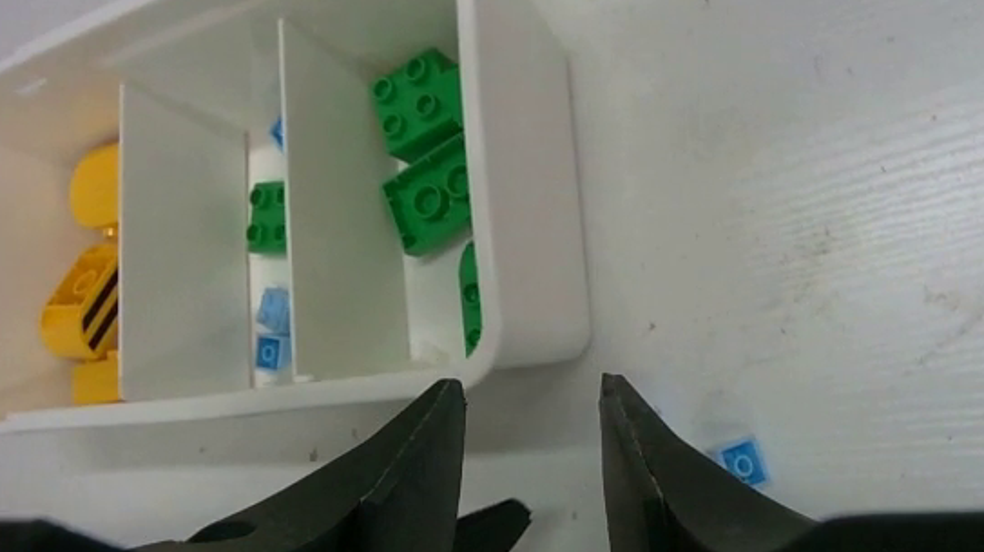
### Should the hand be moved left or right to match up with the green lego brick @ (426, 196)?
left

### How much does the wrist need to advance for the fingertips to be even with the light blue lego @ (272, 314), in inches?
4.4 inches

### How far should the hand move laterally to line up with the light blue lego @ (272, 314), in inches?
left: 4.5 inches

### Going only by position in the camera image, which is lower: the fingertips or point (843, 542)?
point (843, 542)

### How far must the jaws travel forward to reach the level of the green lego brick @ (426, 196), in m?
0.129 metres

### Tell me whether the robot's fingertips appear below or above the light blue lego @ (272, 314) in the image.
below

